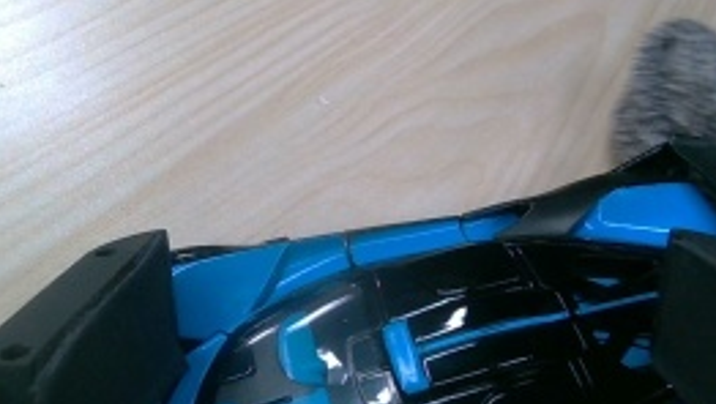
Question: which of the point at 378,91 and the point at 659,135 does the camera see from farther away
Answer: The point at 378,91, I'd say.

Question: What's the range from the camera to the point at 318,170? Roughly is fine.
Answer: Around 0.16 m.

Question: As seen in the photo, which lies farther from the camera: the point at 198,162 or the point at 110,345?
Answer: Looks like the point at 198,162.

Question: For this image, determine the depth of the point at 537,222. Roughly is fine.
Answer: The depth is 0.12 m.

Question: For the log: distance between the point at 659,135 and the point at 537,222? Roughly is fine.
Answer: About 0.04 m.

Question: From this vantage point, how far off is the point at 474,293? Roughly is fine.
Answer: Depth: 0.10 m.

